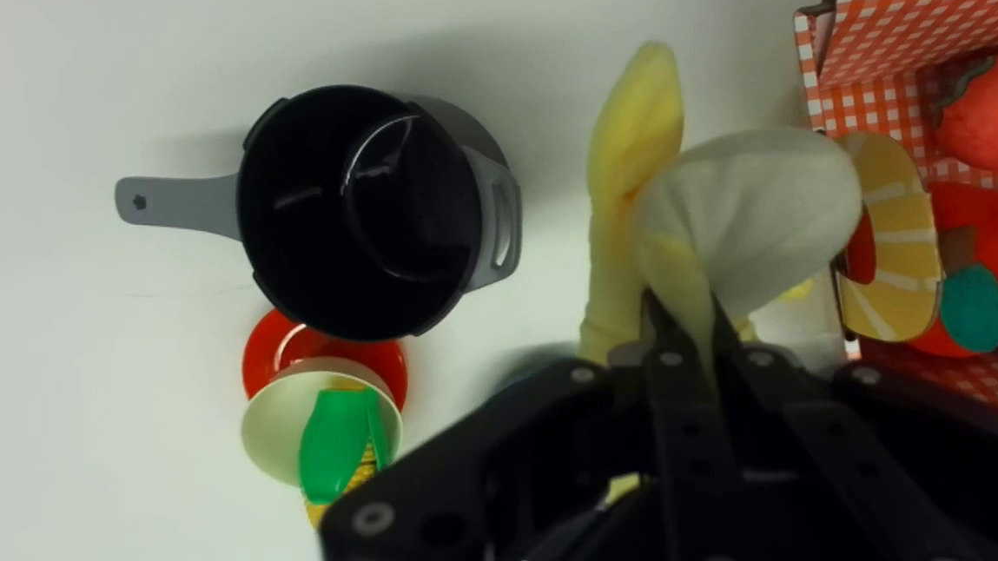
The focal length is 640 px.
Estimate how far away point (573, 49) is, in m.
0.345
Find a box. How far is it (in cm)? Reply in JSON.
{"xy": [955, 18], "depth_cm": 26.7}
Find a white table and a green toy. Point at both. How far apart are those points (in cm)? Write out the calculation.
White table: pixel (173, 23), depth ≈ 35.9 cm
Green toy: pixel (333, 448), depth ≈ 32.8 cm
Offset across the image ≈ 25.1 cm
Depth offset = 35.9 − 32.8 = 3.1 cm
Total distance = √(offset across the image² + depth offset²) = √(25.1² + 3.1²) = 25.3 cm
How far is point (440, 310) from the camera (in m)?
0.278
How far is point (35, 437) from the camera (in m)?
0.406
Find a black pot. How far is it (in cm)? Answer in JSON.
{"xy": [360, 214], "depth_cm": 35.8}
